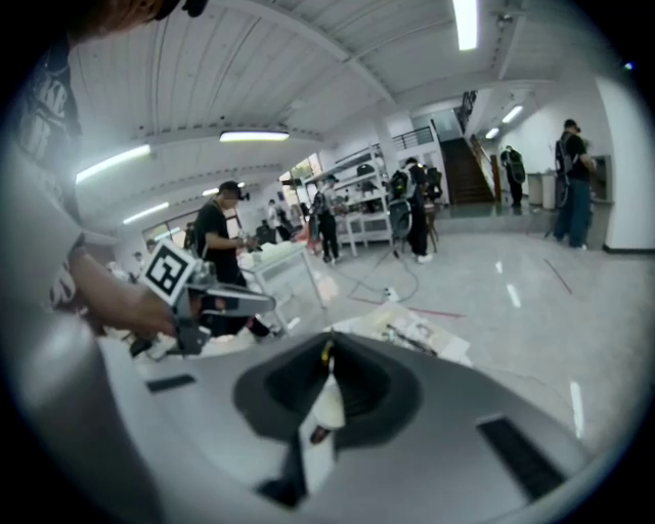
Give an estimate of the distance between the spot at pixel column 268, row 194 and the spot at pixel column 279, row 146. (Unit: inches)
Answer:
Best guess: 95.5in.
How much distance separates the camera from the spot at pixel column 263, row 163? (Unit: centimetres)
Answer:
Depth: 401.1cm.
